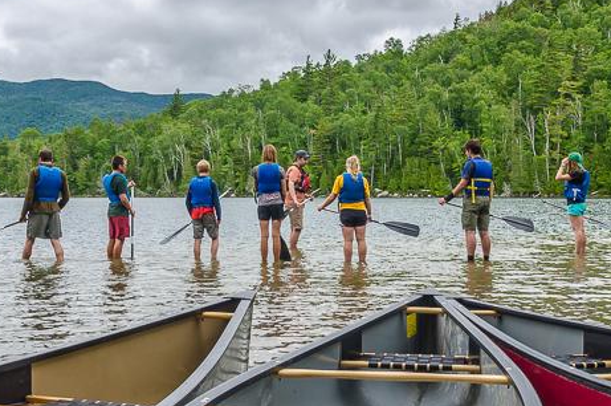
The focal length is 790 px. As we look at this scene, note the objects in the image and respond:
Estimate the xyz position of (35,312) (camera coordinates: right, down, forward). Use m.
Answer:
(-3.85, 1.56, 11.17)

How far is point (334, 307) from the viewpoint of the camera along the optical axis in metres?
11.2

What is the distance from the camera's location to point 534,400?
419 centimetres

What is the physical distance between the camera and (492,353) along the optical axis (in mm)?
5364

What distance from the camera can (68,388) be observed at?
18.8 ft

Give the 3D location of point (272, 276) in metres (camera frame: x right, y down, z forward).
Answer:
(-0.64, 1.41, 15.19)

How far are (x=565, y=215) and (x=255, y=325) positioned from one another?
40.9 metres

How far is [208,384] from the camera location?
522cm

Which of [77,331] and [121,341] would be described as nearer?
[121,341]

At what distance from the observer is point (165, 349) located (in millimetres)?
6811

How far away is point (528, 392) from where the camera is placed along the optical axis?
4.35 m

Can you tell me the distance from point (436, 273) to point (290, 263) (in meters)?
3.60

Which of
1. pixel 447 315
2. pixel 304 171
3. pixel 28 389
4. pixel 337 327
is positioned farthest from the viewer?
pixel 304 171

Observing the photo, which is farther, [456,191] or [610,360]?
[456,191]

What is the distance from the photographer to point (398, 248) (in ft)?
72.8

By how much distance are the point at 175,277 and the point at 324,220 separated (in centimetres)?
2867

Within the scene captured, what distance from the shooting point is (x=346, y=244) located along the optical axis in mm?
16690

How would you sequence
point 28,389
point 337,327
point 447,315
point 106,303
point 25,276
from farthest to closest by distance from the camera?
point 25,276 → point 106,303 → point 337,327 → point 447,315 → point 28,389

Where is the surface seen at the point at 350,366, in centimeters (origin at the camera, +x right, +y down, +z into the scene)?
(35, 127, 619)

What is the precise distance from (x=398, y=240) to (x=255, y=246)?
480cm

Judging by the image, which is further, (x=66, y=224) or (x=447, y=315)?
(x=66, y=224)

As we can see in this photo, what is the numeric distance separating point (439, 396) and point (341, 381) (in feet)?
2.44

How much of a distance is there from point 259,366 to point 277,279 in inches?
387
